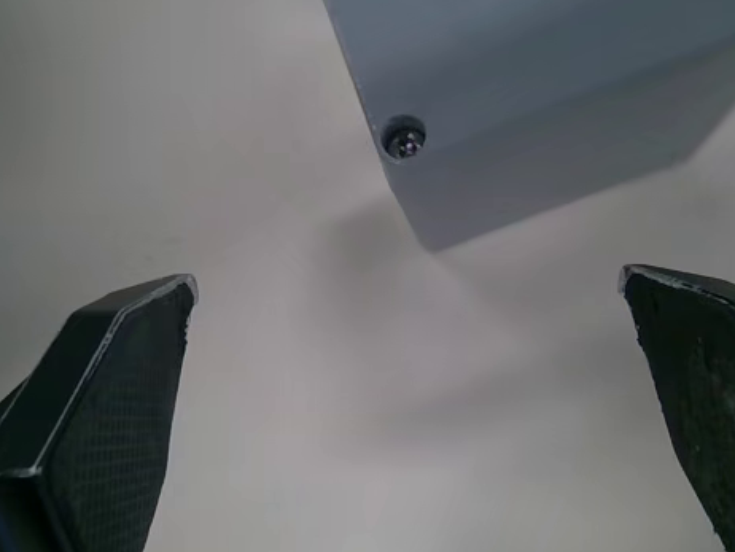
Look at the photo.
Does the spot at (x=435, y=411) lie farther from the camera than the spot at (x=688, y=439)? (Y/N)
Y
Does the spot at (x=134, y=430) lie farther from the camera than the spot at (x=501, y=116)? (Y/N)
N
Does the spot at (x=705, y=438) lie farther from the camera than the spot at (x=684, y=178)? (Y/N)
N
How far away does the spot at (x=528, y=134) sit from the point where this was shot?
10.6cm
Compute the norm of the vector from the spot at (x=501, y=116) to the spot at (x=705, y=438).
5.6cm
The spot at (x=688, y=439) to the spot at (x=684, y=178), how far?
8.0cm
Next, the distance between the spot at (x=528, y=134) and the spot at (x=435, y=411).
7.2cm
